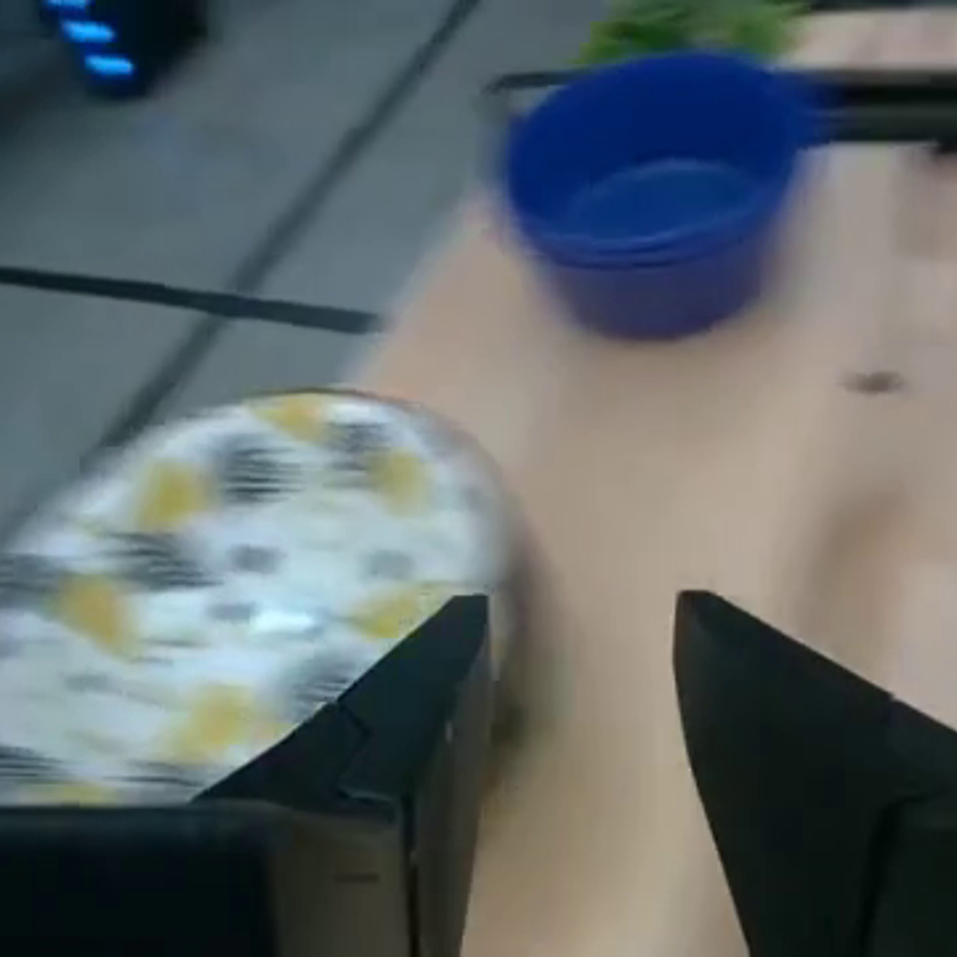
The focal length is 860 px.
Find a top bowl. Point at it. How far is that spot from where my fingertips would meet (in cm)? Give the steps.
Where the fingertips would meet: pixel (591, 638), depth: about 11.0 cm
Top bowl: pixel (655, 150), depth: about 36.3 cm
Ahead = object depth - fingertip depth = 36.3 - 11.0 = 25.3 cm
Right of the fingertips: about 5.1 cm
Down from the fingertips: about -16.2 cm
Total distance = sqrt(ahead^2 + right^2 + down^2) = sqrt(25.3^2 + 5.1^2 + (-16.2)^2) = 30.5 cm
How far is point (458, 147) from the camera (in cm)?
249.9
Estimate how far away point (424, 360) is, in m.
0.369
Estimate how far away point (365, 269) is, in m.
2.250
